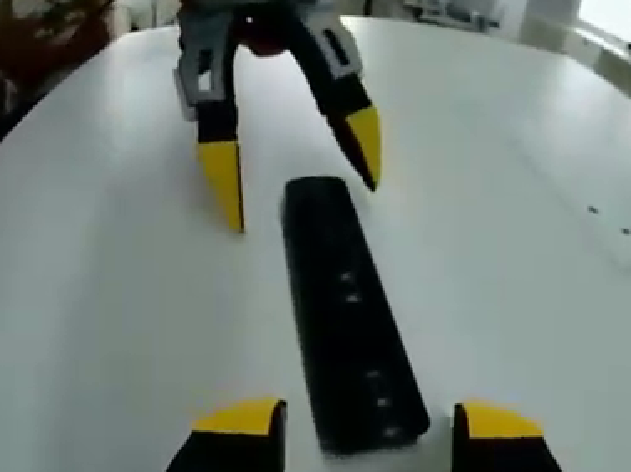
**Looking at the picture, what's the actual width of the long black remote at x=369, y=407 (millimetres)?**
40 millimetres

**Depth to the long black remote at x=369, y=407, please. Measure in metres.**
0.116 metres

